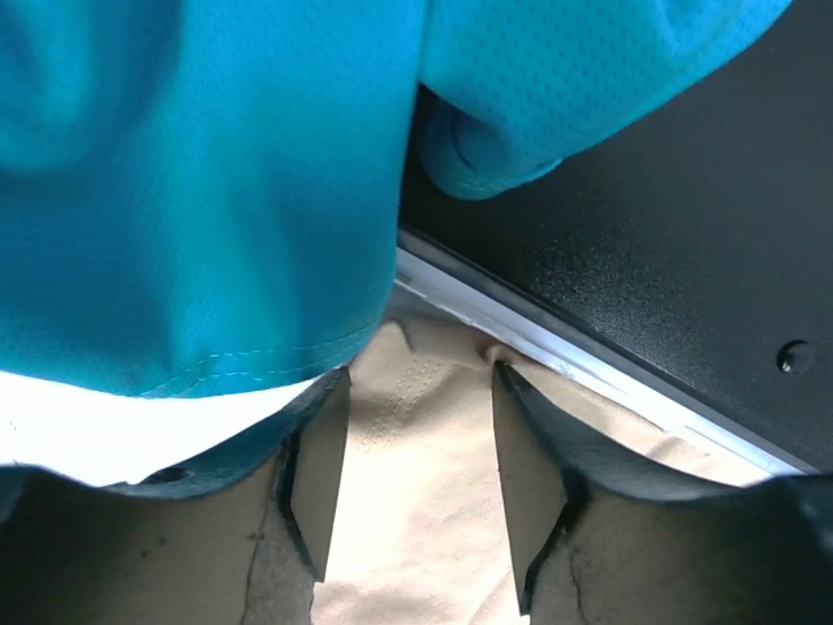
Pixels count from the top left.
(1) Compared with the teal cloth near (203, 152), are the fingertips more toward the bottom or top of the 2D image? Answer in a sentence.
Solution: The fingertips are closer to the bottom edge than the teal cloth near (203, 152).
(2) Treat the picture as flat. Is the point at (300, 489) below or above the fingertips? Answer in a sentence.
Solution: In the picture, the point at (300, 489) is below the fingertips.
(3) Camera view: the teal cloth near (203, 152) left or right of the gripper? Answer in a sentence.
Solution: In this image, the teal cloth near (203, 152) sits on the gripper's left.
